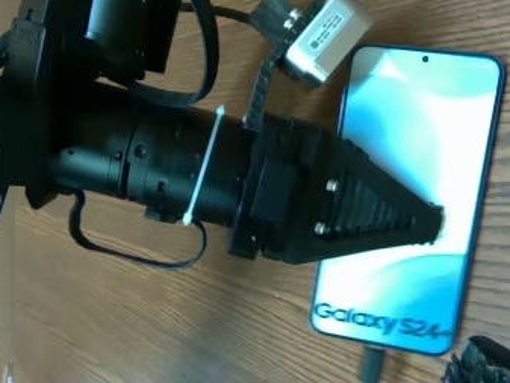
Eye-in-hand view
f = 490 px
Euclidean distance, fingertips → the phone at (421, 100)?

About 21.9 centimeters.

